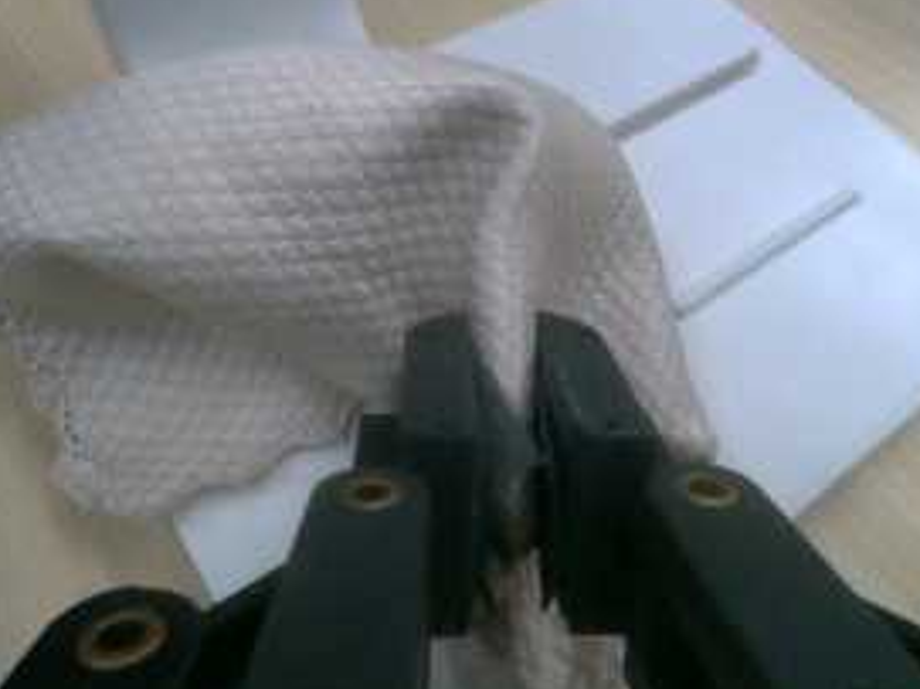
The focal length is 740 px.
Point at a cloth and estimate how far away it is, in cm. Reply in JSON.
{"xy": [273, 225], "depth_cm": 9.5}
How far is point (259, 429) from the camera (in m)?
0.112
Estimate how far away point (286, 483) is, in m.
0.112
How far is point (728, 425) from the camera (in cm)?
12.4
